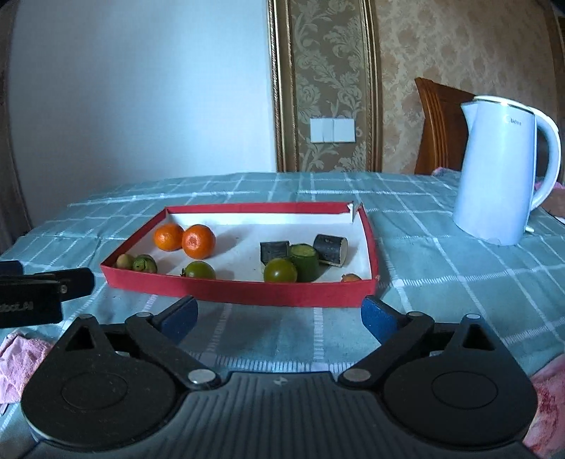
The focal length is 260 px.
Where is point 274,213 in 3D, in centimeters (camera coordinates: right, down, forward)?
(-0.8, -3.4, 40.3)

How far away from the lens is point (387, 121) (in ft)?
3.158

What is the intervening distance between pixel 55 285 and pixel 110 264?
8.01 inches

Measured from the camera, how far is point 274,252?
0.283 metres

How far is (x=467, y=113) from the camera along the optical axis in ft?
1.036

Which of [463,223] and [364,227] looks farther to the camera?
[463,223]

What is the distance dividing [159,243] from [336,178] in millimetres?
459

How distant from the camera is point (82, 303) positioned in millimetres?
248

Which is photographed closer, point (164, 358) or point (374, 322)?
point (164, 358)

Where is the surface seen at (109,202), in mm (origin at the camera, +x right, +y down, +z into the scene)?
(-456, -87, 600)

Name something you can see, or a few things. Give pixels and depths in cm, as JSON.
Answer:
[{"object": "wall switch", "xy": [329, 130], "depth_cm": 89.1}, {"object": "red tray", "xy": [247, 293], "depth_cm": 24.1}, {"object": "checked teal tablecloth", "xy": [441, 268], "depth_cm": 28.2}, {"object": "white kettle", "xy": [501, 176], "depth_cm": 28.9}]

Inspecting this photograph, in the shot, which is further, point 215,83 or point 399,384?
point 215,83

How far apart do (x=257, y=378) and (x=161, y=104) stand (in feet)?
3.368

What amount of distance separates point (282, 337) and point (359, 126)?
0.898m

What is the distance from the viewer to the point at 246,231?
0.390m

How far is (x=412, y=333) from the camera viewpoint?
73 millimetres

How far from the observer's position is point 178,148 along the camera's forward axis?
35.94 inches

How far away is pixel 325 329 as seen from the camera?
0.720ft
